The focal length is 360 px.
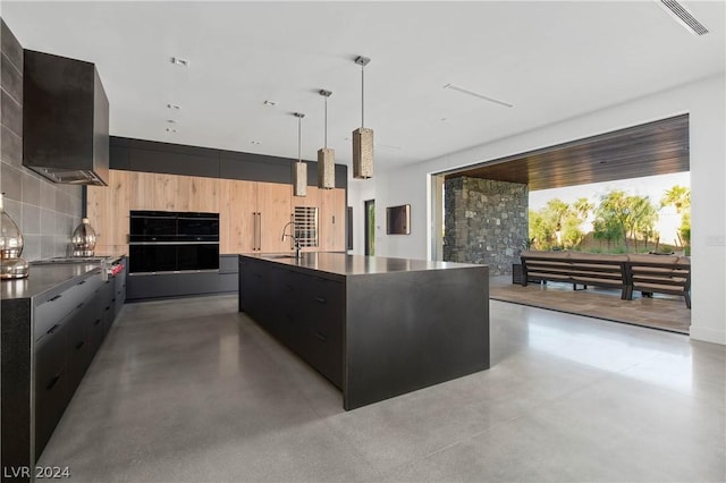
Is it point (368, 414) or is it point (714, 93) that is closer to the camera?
point (368, 414)

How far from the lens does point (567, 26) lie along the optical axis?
106 inches

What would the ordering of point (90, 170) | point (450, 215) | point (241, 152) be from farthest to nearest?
point (450, 215) → point (241, 152) → point (90, 170)

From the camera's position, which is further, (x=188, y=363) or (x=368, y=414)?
(x=188, y=363)

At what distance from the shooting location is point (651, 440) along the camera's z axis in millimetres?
1719

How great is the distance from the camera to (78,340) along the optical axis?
7.27 feet

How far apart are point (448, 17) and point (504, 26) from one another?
46 centimetres

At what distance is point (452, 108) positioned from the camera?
441 cm

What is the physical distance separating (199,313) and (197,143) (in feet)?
9.60

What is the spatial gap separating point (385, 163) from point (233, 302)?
4208mm

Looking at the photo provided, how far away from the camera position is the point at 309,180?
7.10 m

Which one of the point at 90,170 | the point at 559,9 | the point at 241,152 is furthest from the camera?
the point at 241,152

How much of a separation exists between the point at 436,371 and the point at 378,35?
2.56 metres

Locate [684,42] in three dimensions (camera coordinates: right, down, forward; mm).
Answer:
(2612, -1617, 2891)

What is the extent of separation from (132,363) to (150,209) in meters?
3.53

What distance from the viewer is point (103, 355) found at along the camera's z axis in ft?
9.83

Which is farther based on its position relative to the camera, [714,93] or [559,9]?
[714,93]

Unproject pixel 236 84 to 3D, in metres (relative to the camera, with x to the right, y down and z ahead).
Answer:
(-1.31, -1.63, 3.70)

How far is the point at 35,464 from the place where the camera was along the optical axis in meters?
1.47

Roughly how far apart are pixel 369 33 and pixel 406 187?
530 cm

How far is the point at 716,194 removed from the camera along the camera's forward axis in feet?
11.2

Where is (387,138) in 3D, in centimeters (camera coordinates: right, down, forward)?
(39, -166, 576)

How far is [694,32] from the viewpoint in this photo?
2.75 metres
